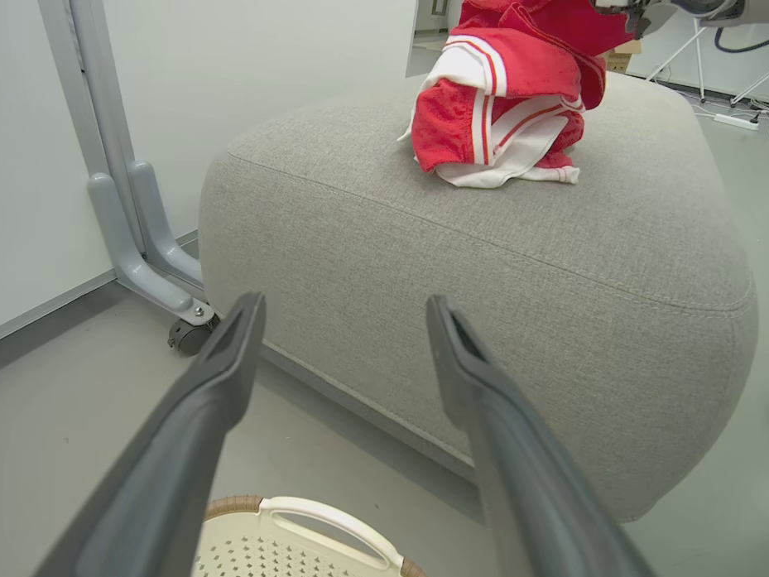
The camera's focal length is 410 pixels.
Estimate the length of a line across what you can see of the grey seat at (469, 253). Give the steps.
Physical size ≈ 51.0 cm
Opposite edges: (207, 178), (756, 336)
Apparent size = √((756 − 207)² + (336 − 178)²) = 571 px
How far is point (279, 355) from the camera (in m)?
0.516
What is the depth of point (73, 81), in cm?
51.9
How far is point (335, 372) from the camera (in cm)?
45.1
